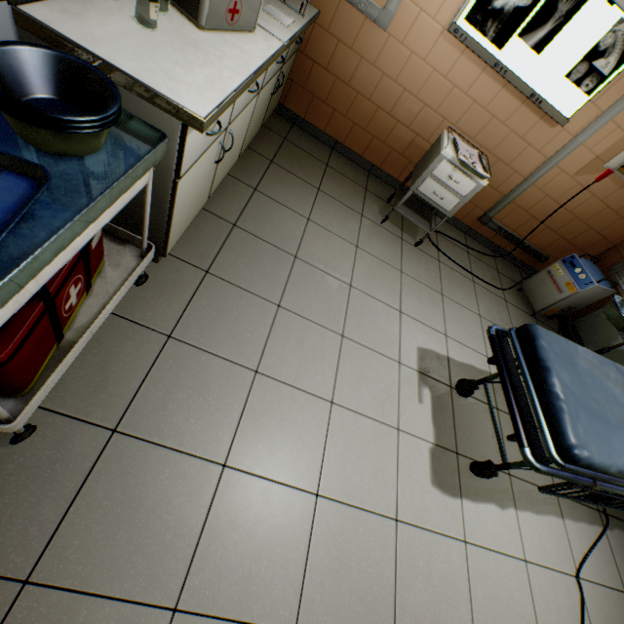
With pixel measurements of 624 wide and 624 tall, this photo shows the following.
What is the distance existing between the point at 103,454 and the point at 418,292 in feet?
8.49

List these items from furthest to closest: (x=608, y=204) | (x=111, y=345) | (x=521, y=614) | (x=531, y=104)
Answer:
(x=608, y=204), (x=531, y=104), (x=521, y=614), (x=111, y=345)

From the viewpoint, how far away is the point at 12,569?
1029 mm

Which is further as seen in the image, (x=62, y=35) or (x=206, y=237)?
(x=206, y=237)

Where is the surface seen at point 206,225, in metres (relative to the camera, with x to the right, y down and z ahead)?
(-0.73, -0.59, 2.15)

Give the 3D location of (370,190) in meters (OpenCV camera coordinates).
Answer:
(0.66, -1.36, 3.49)

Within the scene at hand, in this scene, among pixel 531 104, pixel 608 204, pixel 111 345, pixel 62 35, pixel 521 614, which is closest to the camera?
pixel 62 35

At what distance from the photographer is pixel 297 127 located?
11.3ft

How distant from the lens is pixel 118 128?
3.58 feet

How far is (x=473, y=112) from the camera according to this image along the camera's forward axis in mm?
3059

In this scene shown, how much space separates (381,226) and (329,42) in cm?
173

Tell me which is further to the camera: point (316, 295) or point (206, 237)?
point (316, 295)

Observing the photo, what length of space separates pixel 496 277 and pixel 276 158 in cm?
294

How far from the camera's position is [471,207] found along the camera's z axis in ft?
12.4

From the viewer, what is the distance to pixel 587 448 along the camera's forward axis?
1.42 m

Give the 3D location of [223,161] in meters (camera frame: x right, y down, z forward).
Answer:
(-0.58, -0.98, 2.04)

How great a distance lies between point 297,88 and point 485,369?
329 centimetres

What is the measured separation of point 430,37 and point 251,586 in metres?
4.00

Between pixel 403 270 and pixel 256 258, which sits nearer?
pixel 256 258

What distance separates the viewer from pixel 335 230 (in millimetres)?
2805

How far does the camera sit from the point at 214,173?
1929mm

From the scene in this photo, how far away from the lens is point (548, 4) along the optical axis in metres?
2.37

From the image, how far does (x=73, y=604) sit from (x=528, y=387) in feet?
7.00
